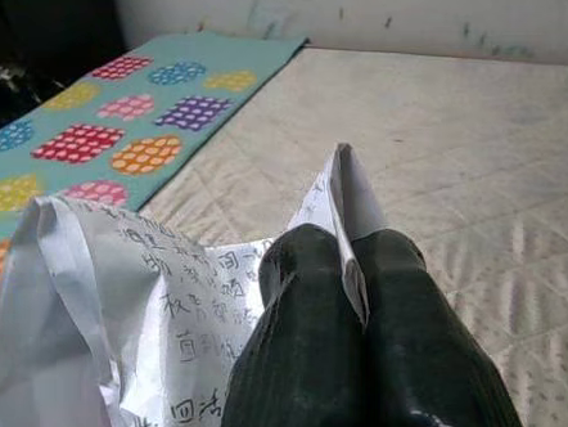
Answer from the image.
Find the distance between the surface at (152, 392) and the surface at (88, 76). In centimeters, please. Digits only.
128.7
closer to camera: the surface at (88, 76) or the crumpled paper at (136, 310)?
crumpled paper at (136, 310)
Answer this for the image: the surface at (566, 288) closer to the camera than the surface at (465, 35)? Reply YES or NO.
YES
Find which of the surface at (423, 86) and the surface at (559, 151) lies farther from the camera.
surface at (423, 86)
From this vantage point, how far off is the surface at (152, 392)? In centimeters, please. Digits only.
8.3
